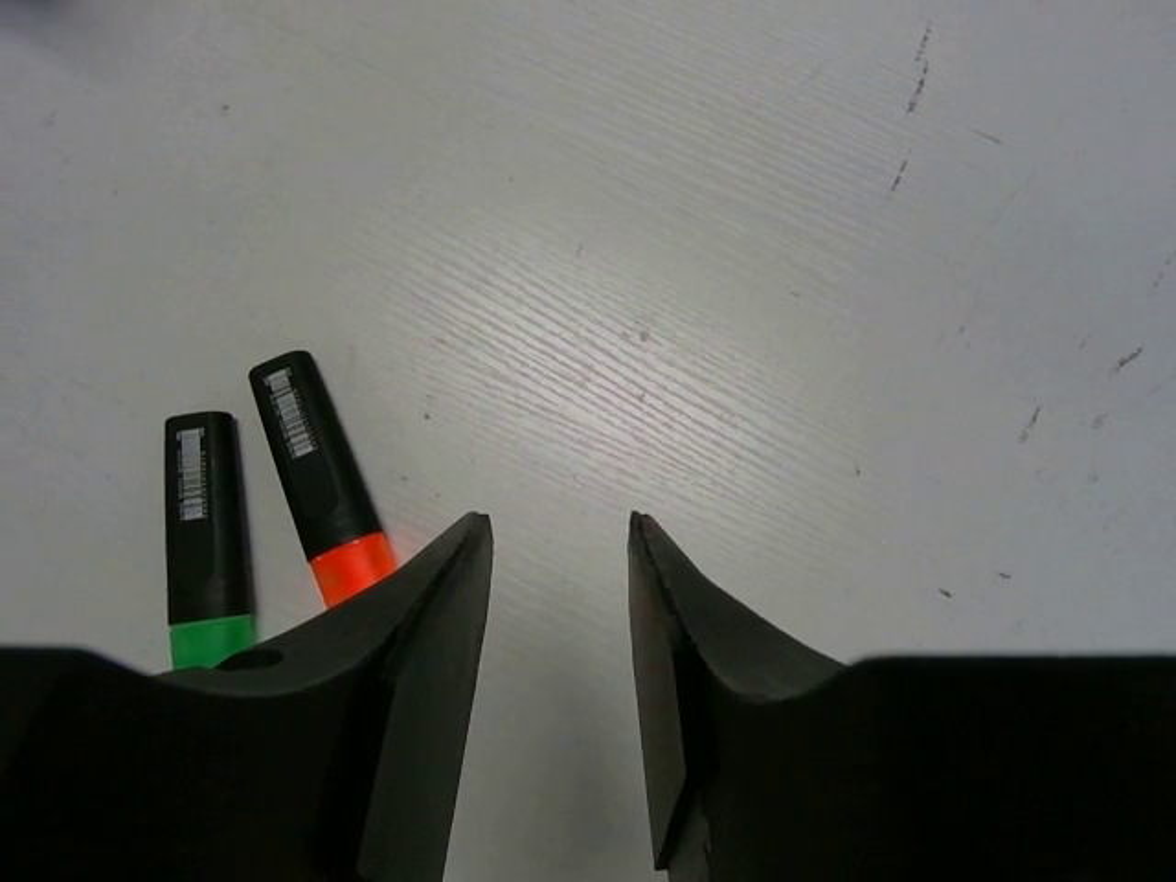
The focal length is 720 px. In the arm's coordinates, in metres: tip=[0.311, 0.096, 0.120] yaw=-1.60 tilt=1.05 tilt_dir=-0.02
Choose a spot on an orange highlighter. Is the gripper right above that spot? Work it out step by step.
Orange highlighter: at (340, 533)
Where the gripper would land: (577, 547)
Offset right in the picture ≈ -0.079 m
Offset up in the picture ≈ 0.004 m
Picture right, in the arm's axes = (cos(yaw), sin(yaw)) = (cos(-1.60), sin(-1.60)) = (-0.029, -1.000)
Picture up, in the arm's axes = (-sin(yaw), cos(yaw)) = (1.000, -0.029)
Move = offset right × picture right + offset up × picture up = -0.079 × (-0.029, -1.000) + 0.004 × (1.000, -0.029) = (0.006, 0.079) m
Target = tip + move = (0.311, 0.096) + (0.006, 0.079) = (0.317, 0.175) m
Length of the move = √(0.006² + 0.079²) = 0.079 m
Lined up (within 0.02 m)? 0.079 ≥ 0.02, so no
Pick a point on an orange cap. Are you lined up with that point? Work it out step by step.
Orange cap: at (357, 565)
Where the gripper would land: (577, 547)
Offset right in the picture ≈ -0.074 m
Offset up in the picture ≈ -0.006 m
Picture right, in the arm's axes = (cos(yaw), sin(yaw)) = (cos(-1.60), sin(-1.60)) = (-0.029, -1.000)
Picture up, in the arm's axes = (-sin(yaw), cos(yaw)) = (1.000, -0.029)
Move = offset right × picture right + offset up × picture up = -0.074 × (-0.029, -1.000) + (-0.006) × (1.000, -0.029) = (-0.004, 0.074) m
Target = tip + move = (0.311, 0.096) + (-0.004, 0.074) = (0.307, 0.170) m
Length of the move = √((-0.004)² + 0.074²) = 0.074 m
Lined up (within 0.02 m)? 0.074 ≥ 0.02, so no
